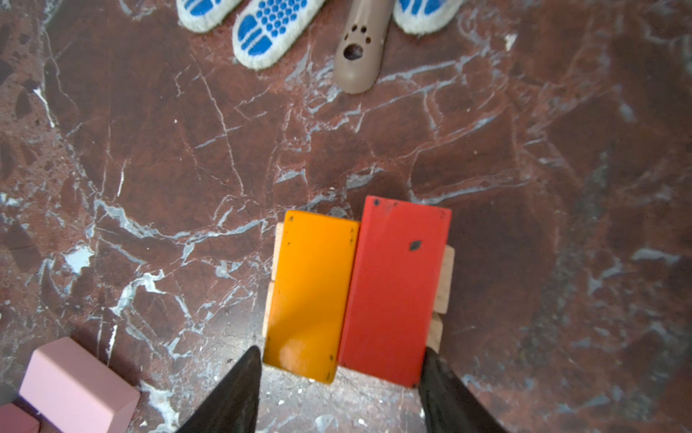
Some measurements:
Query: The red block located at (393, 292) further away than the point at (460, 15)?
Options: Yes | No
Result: No
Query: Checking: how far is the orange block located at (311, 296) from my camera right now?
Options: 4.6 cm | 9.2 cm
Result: 9.2 cm
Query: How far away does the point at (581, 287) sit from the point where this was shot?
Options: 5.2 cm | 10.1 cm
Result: 10.1 cm
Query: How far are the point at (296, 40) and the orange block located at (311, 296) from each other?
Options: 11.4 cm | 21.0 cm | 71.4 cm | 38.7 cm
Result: 11.4 cm
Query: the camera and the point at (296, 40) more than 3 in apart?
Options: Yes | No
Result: Yes
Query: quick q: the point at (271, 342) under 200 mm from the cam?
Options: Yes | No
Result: Yes
